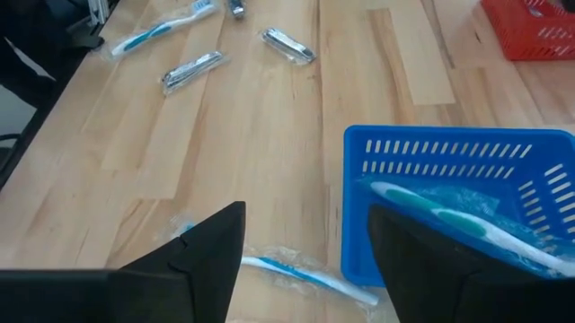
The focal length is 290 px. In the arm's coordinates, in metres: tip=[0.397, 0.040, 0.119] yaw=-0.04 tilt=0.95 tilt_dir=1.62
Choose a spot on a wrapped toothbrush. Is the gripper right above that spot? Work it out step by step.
Wrapped toothbrush: at (296, 268)
Going straight down, the gripper lands at: (321, 282)
Error right in the image ≈ -0.017 m
Error up in the image ≈ 0.011 m
Image right, in the arm's axes = (cos(yaw), sin(yaw)) = (cos(-0.04), sin(-0.04)) = (0.999, -0.040)
Image up, in the arm's axes = (-sin(yaw), cos(yaw)) = (0.040, 0.999)
Move = error right × image right + error up × image up = -0.017 × (0.999, -0.040) + 0.011 × (0.040, 0.999) = (-0.017, 0.012) m
Goal = tip + move = (0.397, 0.040) + (-0.017, 0.012) = (0.380, 0.052) m
Length of the move = √((-0.017)² + 0.012²) = 0.021 m
Lined up (within 0.02 m)? 0.021 ≥ 0.02, so no
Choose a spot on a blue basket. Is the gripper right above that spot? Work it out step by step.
Blue basket: at (449, 147)
Going straight down, the gripper lands at: (321, 282)
Error right in the image ≈ 0.104 m
Error up in the image ≈ 0.087 m
Image right, in the arm's axes = (cos(yaw), sin(yaw)) = (cos(-0.04), sin(-0.04)) = (0.999, -0.040)
Image up, in the arm's axes = (-sin(yaw), cos(yaw)) = (0.040, 0.999)
Move = error right × image right + error up × image up = 0.104 × (0.999, -0.040) + 0.087 × (0.040, 0.999) = (0.107, 0.083) m
Goal = tip + move = (0.397, 0.040) + (0.107, 0.083) = (0.504, 0.123) m
Length of the move = √(0.107² + 0.083²) = 0.135 m
Lined up (within 0.02 m)? 0.135 ≥ 0.02, so no
